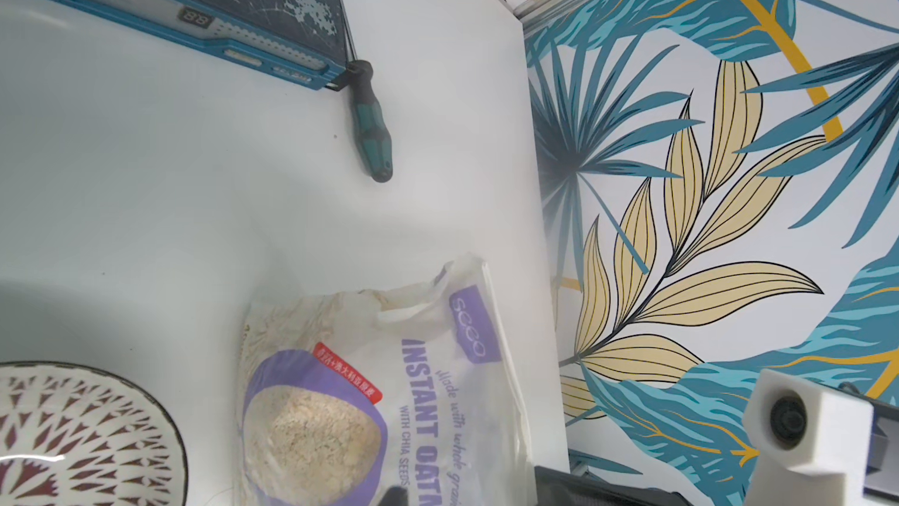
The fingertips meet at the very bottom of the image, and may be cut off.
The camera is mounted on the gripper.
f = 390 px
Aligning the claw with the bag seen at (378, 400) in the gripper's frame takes 0.041 m left and 0.034 m down.
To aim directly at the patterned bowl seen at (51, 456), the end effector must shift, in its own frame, down.
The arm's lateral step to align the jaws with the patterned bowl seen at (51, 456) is 0.199 m left.
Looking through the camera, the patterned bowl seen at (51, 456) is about 0.184 m away.
